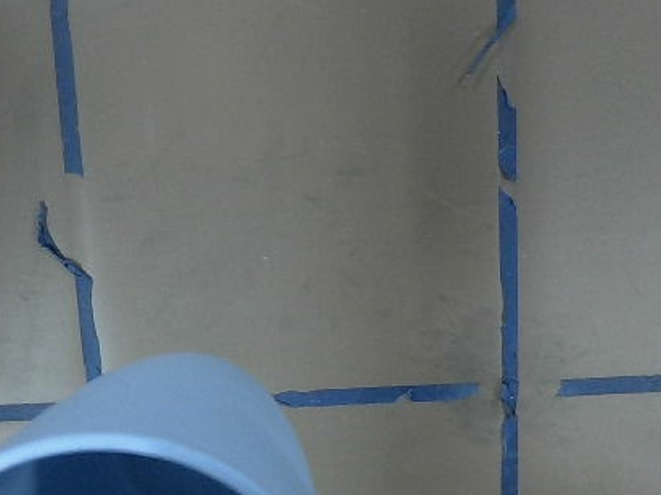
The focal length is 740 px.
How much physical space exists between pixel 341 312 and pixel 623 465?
0.187m

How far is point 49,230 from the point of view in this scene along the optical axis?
1.323 ft

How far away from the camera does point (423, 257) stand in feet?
1.368

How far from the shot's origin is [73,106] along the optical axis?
397 mm

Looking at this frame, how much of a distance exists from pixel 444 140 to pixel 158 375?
0.255 meters

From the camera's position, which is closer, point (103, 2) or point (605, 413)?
point (103, 2)

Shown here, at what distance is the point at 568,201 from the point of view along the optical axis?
0.418 metres

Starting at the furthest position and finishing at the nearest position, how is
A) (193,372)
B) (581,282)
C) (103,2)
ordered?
(581,282)
(103,2)
(193,372)

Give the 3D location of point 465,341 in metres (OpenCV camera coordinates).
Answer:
(0.076, 0.053, 0.423)

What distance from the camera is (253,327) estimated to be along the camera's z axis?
41.5 centimetres

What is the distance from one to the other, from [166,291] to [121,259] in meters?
0.031

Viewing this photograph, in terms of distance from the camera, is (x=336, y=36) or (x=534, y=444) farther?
(x=534, y=444)

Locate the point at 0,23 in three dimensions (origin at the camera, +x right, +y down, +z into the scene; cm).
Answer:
(-17.5, -12.0, 39.1)

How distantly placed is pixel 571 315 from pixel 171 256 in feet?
0.742

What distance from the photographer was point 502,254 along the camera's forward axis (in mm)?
420

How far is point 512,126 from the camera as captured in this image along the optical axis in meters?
0.412

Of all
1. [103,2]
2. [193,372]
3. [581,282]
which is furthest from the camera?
[581,282]

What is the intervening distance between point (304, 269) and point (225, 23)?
0.138 m

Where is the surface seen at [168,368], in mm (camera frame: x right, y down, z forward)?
(-48, 36, 218)

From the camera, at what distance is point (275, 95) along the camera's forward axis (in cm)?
40.3

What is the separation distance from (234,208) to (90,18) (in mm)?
125

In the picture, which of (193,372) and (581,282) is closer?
(193,372)

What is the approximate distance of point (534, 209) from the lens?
418 millimetres
